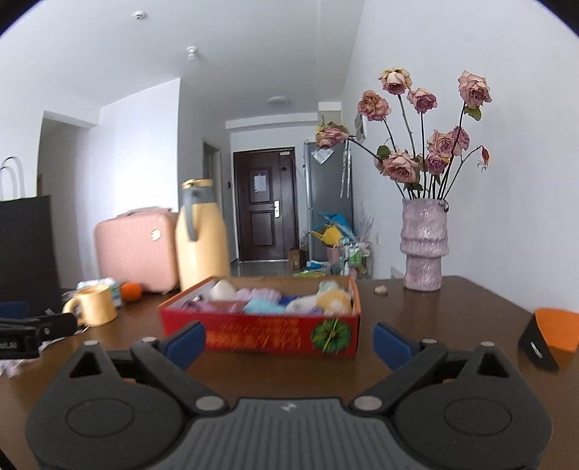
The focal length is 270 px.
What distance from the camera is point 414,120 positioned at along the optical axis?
1.034 metres

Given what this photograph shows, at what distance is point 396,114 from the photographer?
1.265 metres

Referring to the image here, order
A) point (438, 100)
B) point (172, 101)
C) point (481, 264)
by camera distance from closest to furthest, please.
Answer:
point (481, 264) → point (438, 100) → point (172, 101)

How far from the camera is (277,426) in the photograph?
0.049 metres

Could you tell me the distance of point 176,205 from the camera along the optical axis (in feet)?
8.956

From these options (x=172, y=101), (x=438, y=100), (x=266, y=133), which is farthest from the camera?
(x=266, y=133)

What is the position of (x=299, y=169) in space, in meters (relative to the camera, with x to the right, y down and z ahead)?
(0.150, -1.644, 4.614)

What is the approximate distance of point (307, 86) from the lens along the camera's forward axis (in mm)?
3043

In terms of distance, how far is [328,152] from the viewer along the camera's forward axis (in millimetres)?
2959

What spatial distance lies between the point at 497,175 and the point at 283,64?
9.293 feet

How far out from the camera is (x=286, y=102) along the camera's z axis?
142.45 inches

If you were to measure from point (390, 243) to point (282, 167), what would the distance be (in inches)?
137.60

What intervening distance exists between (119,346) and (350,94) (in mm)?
2989

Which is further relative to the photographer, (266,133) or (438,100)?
(266,133)

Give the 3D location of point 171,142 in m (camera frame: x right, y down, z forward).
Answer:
(-1.329, -1.324, 2.598)

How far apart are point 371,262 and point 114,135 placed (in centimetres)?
335.8

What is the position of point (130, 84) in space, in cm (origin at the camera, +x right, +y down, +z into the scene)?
(-191.1, -210.8, 227.0)

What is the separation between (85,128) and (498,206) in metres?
4.344

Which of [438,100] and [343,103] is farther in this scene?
[343,103]

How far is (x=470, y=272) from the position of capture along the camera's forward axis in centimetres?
69.5

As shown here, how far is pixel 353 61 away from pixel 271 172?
282.6 centimetres

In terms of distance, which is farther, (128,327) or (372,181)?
(372,181)

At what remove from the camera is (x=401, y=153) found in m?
0.476
